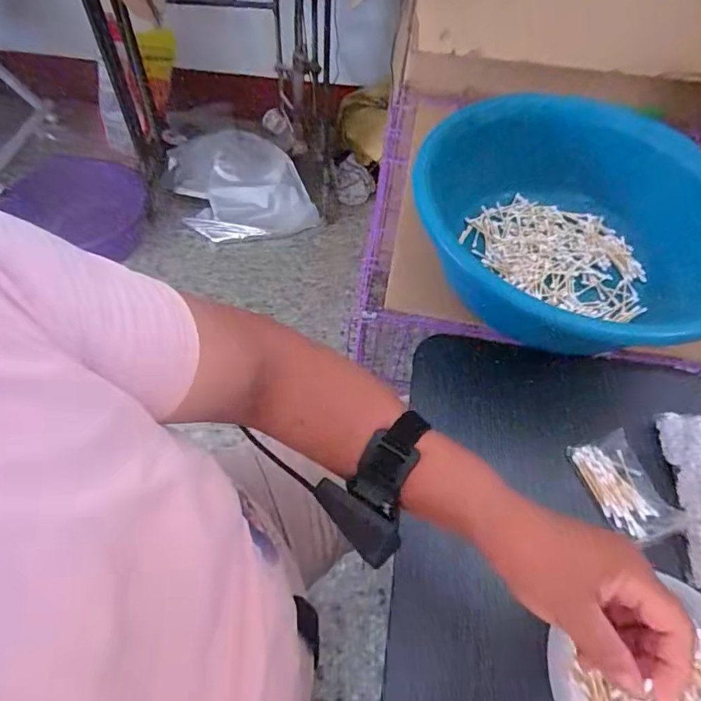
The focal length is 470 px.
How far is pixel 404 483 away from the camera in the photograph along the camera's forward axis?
335 mm

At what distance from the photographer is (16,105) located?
4.993ft

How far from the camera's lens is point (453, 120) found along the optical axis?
25.17 inches

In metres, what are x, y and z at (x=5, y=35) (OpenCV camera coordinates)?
(-0.987, -0.900, 1.351)

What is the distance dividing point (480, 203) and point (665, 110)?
0.439m

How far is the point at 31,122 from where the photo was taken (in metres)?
1.523

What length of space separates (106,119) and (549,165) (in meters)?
1.210

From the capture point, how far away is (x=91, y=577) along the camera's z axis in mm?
194

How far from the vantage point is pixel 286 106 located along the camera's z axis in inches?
56.14

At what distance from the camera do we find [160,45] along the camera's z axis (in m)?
1.274

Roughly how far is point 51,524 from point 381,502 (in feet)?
0.710

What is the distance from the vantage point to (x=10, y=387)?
0.186 meters

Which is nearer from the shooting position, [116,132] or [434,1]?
[434,1]

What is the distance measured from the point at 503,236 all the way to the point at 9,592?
669 mm

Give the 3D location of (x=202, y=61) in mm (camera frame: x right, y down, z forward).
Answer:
(-417, -813, 1335)

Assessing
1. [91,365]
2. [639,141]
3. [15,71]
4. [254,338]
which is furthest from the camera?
[15,71]

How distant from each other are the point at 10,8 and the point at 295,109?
786 millimetres

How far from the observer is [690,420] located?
517 millimetres

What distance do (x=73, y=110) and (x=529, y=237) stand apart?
5.030 feet

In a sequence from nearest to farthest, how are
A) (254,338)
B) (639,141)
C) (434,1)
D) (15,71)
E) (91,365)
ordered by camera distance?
1. (91,365)
2. (254,338)
3. (639,141)
4. (434,1)
5. (15,71)

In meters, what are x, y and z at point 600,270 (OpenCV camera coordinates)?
(0.348, -0.111, 0.664)

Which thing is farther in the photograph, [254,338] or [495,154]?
[495,154]

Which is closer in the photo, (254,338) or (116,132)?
(254,338)
